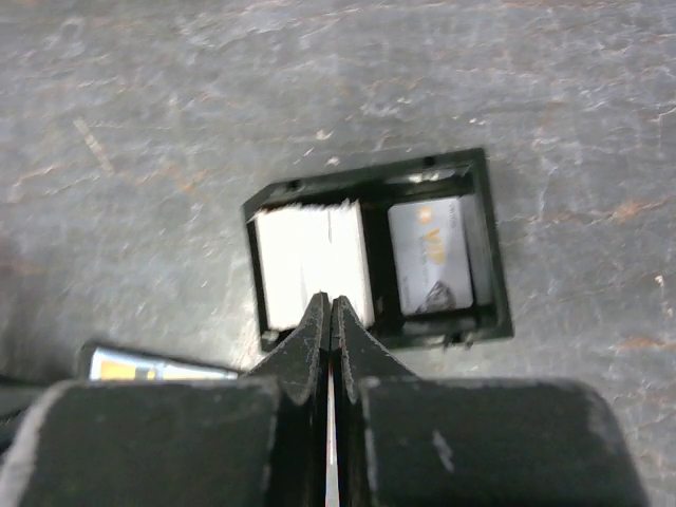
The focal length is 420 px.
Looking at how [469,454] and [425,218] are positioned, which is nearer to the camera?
[469,454]

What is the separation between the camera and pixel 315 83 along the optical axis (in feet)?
1.169

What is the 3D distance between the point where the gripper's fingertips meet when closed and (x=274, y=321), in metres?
0.156

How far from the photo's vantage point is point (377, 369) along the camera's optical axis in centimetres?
8.3

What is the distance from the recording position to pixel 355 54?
1.153ft

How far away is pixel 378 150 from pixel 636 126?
0.650 ft

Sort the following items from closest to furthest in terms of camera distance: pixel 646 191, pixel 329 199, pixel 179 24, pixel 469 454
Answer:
pixel 469 454, pixel 329 199, pixel 646 191, pixel 179 24

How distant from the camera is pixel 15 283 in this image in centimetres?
39.8

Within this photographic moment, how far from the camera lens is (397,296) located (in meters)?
0.338

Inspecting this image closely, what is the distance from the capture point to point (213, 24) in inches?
14.70

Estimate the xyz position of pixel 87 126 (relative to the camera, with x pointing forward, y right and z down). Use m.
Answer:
(0.391, -0.238, -0.123)

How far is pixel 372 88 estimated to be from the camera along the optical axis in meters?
0.348

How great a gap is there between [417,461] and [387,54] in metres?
0.368

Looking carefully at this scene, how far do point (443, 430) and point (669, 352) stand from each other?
37.0 cm

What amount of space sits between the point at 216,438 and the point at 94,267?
1.362 ft

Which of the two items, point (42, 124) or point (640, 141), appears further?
point (42, 124)

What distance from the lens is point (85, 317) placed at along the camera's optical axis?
38.5 centimetres

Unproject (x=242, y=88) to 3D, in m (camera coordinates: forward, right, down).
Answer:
(0.367, -0.084, -0.148)

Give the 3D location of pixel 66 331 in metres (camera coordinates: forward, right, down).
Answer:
(0.388, -0.256, 0.072)

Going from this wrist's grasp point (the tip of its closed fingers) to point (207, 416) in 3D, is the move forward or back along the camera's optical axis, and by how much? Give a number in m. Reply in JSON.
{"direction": "back", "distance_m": 0.117}

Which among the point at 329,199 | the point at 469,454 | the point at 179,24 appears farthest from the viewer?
the point at 179,24

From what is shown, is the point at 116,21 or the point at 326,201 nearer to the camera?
the point at 326,201

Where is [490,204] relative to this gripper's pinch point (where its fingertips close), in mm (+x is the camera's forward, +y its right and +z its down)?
(109, 99, -49)

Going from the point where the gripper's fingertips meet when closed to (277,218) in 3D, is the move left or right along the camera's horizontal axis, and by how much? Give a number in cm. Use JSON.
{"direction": "left", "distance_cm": 4.0}

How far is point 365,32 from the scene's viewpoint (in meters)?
0.350

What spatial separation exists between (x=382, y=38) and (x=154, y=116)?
0.217 meters

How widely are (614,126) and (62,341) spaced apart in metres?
0.513
